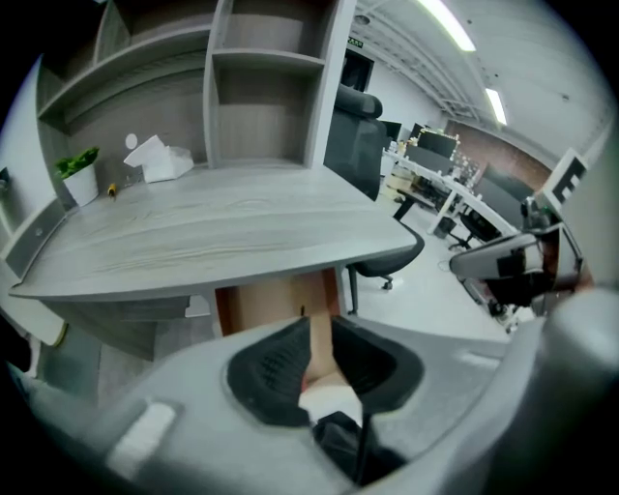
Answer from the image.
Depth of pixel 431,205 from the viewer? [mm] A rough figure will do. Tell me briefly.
Relative to the camera, pixel 431,205 sits at a depth of 638 mm.
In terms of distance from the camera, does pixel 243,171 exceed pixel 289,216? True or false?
True.
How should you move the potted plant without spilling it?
Grip the pot and keep it upright.
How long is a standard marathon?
A standard marathon is about 42.2 kilometres long.
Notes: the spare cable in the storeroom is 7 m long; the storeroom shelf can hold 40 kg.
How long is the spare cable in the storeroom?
The spare cable is 7 m long.
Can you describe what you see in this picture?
I see a pale wood-grain desk with shelves above it, a potted plant and some tissues on top, and an office with chairs and desks in the background.
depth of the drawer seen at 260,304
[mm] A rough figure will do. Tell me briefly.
The drawer seen at 260,304 is at a depth of 231 mm.
